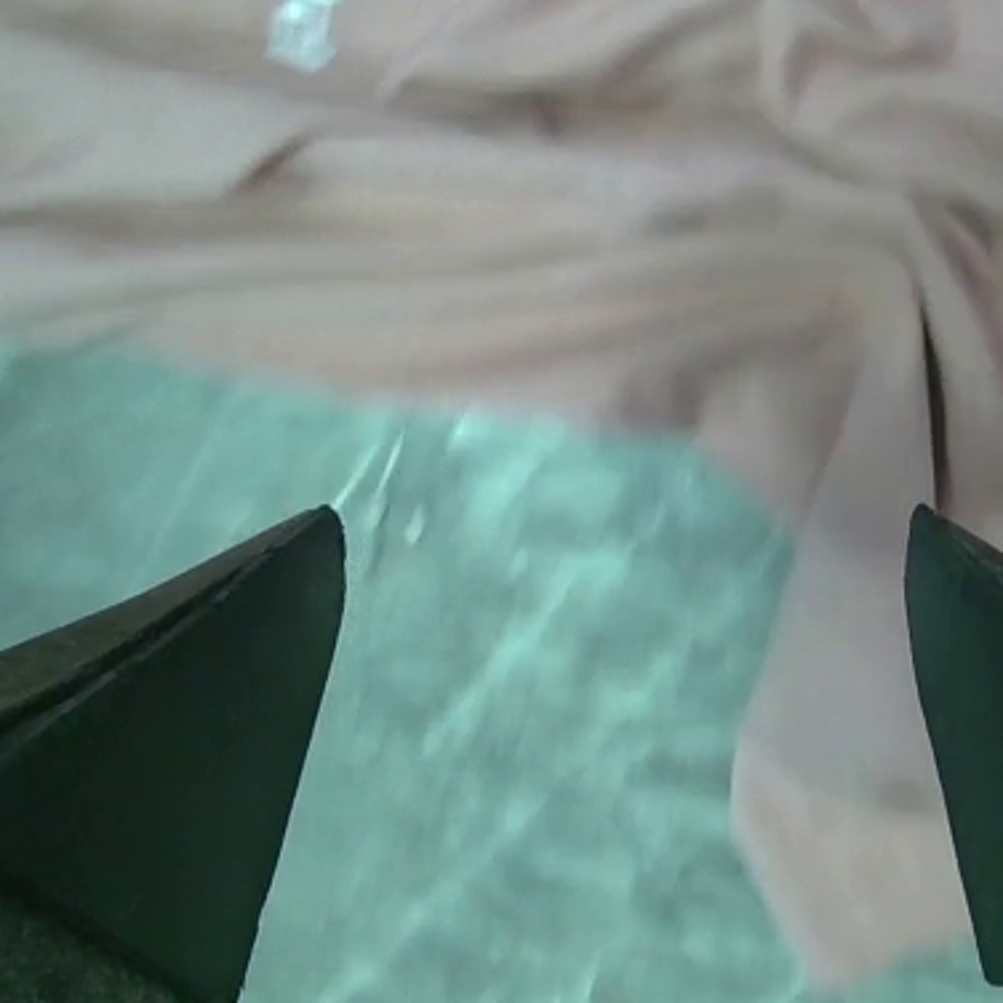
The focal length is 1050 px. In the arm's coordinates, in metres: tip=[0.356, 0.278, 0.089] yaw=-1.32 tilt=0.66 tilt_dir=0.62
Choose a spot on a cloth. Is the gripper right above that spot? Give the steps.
Cloth: pixel (785, 78)
Going straight down, the gripper lands at: (726, 413)
Gap right in the image ≈ 0.010 m
Gap up in the image ≈ 0.064 m
Image right, in the arm's axes = (cos(yaw), sin(yaw)) = (cos(-1.32), sin(-1.32)) = (0.248, -0.969)
Image up, in the arm's axes = (-sin(yaw), cos(yaw)) = (0.969, 0.248)
Move = gap right × image right + gap up × image up = 0.010 × (0.248, -0.969) + 0.064 × (0.969, 0.248) = (0.064, 0.006) m
Goal = tip + move = (0.356, 0.278) + (0.064, 0.006) = (0.420, 0.284) m
Distance to move = √(0.064² + 0.006²) = 0.064 m
Lined up (within 0.02 m)? 0.064 ≥ 0.02, so no
